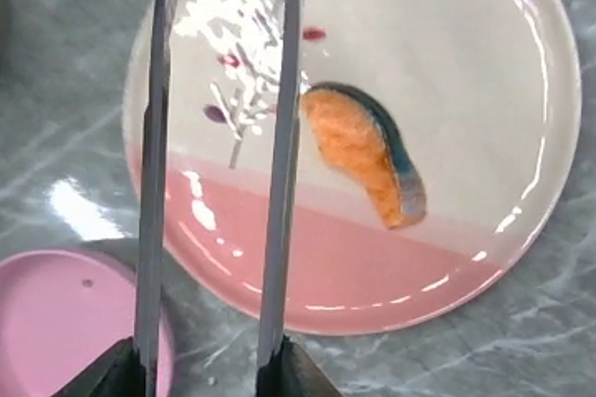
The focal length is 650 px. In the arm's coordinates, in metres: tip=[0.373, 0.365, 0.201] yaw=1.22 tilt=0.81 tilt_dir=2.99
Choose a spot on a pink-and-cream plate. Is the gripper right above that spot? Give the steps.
Pink-and-cream plate: at (432, 14)
Spot straight below the gripper: (296, 281)
Error right in the image ≈ 0.061 m
Error up in the image ≈ 0.125 m
Image right, in the arm's axes = (cos(yaw), sin(yaw)) = (cos(1.22), sin(1.22)) = (0.344, 0.939)
Image up, in the arm's axes = (-sin(yaw), cos(yaw)) = (-0.939, 0.344)
Move = error right × image right + error up × image up = 0.061 × (0.344, 0.939) + 0.125 × (-0.939, 0.344) = (-0.096, 0.100) m
Target = tip + move = (0.373, 0.365) + (-0.096, 0.100) = (0.277, 0.465) m
Distance to move = √((-0.096)² + 0.100²) = 0.139 m
Lined up (within 0.02 m)? 0.139 ≥ 0.02, so no
